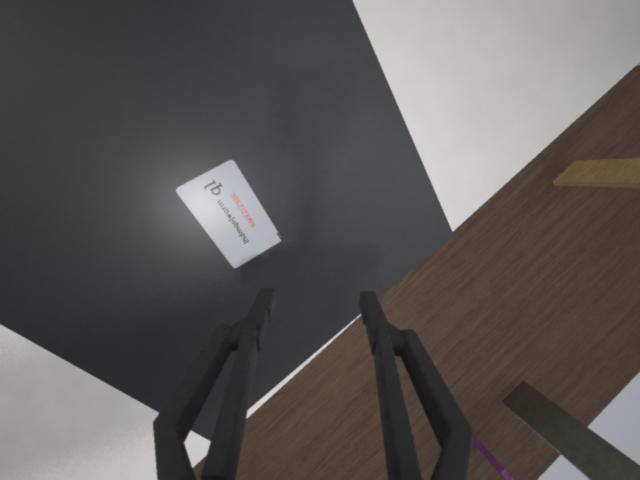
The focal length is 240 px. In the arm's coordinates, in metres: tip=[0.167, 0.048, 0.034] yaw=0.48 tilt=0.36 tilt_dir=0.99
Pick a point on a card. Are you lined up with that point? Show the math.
Card: at (230, 213)
Going straight down, the gripper lands at: (293, 258)
Gap right in the image ≈ -0.058 m
Gap up in the image ≈ 0.048 m
Image right, in the arm's axes = (cos(yaw), sin(yaw)) = (cos(0.48), sin(0.48)) = (0.887, 0.462)
Image up, in the arm's axes = (-sin(yaw), cos(yaw)) = (-0.462, 0.887)
Move = gap right × image right + gap up × image up = -0.058 × (0.887, 0.462) + 0.048 × (-0.462, 0.887) = (-0.074, 0.016) m
New position = tip + move = (0.167, 0.048) + (-0.074, 0.016) = (0.093, 0.064) m
Distance to move = √((-0.074)² + 0.016²) = 0.076 m
Lined up (within 0.02 m)? 0.076 ≥ 0.02, so no
